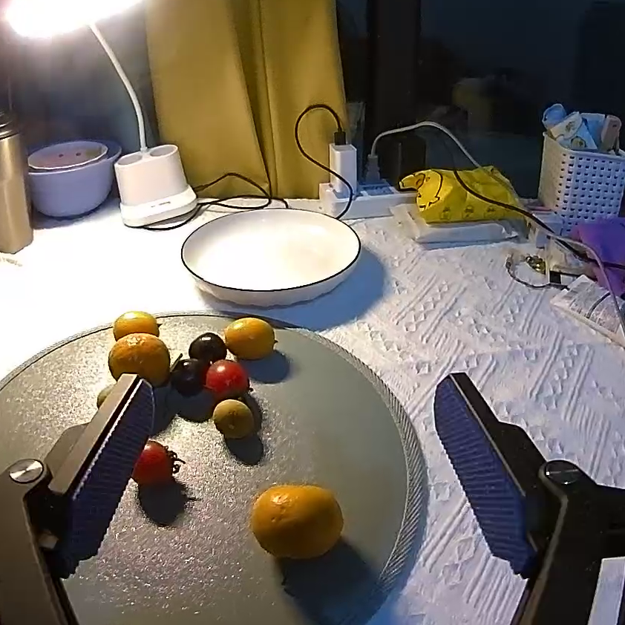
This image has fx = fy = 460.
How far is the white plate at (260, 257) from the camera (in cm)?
46.0
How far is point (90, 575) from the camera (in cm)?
17.9
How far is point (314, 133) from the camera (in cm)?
59.1
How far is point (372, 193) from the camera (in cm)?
58.4
